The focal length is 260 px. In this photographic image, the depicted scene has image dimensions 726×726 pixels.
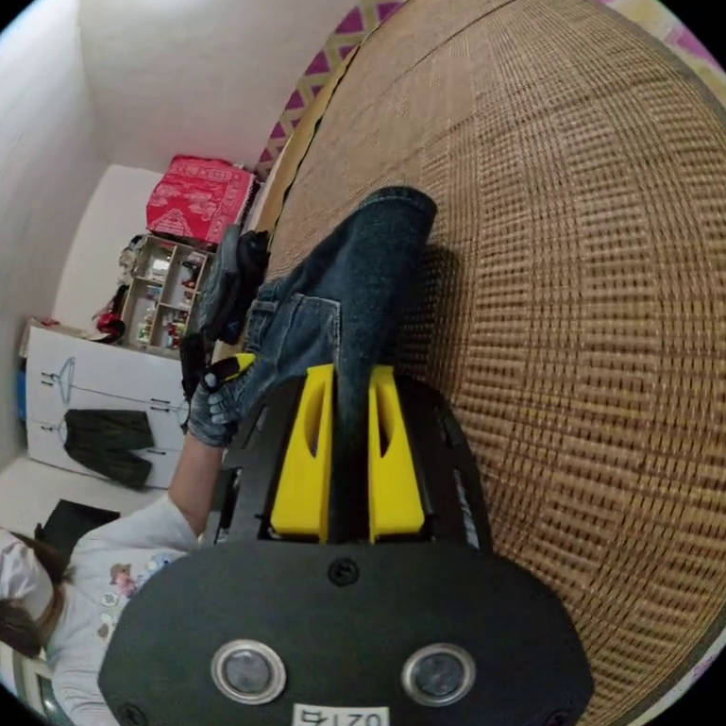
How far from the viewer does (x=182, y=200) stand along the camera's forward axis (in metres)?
1.765

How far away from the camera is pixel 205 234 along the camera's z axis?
1904 millimetres

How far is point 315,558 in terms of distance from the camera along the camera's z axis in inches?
1.77

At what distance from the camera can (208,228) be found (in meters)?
1.899

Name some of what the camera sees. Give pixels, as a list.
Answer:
- jeans (350, 284)
- white shirt (113, 586)
- mat (603, 284)

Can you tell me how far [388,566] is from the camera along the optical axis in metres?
0.044
